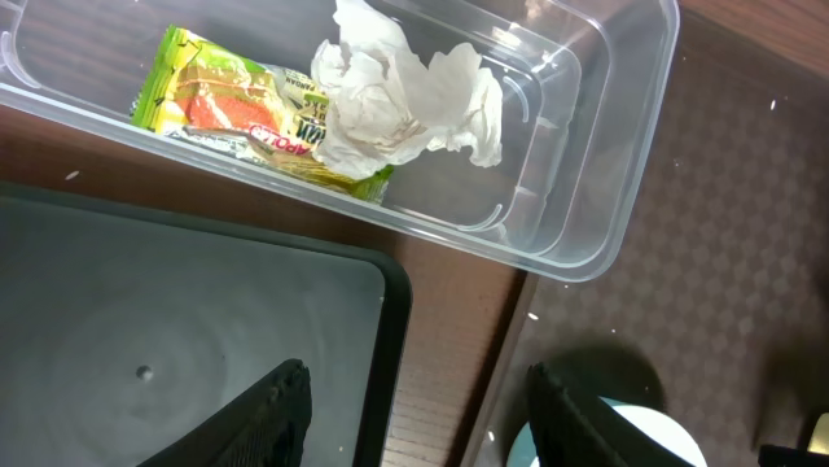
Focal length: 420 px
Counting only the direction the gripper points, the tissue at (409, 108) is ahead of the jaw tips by 12.9cm.
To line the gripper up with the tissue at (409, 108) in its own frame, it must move 3.9cm up.
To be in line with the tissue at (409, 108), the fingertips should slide 0.3cm to the left.
